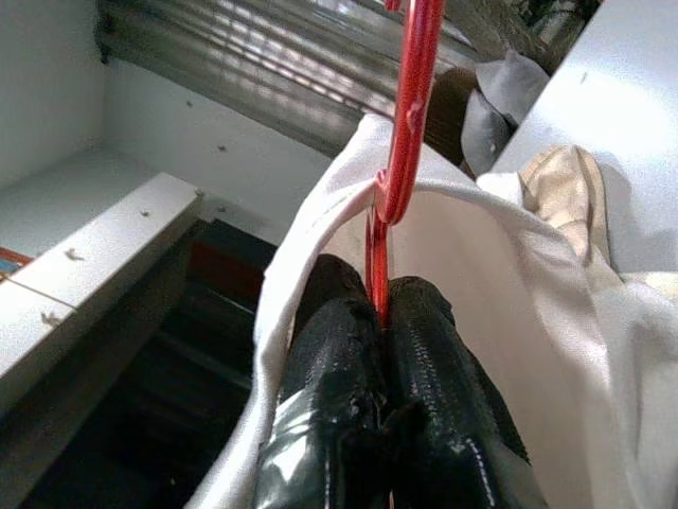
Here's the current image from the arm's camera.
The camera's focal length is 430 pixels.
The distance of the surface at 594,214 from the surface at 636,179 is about 36mm.
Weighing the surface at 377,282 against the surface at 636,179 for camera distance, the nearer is the surface at 377,282.
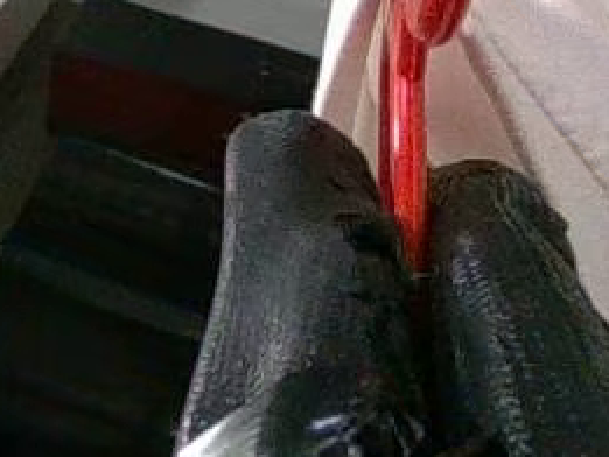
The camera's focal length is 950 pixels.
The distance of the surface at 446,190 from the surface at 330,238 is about 20mm.
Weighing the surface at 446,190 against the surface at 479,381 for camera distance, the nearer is the surface at 479,381.
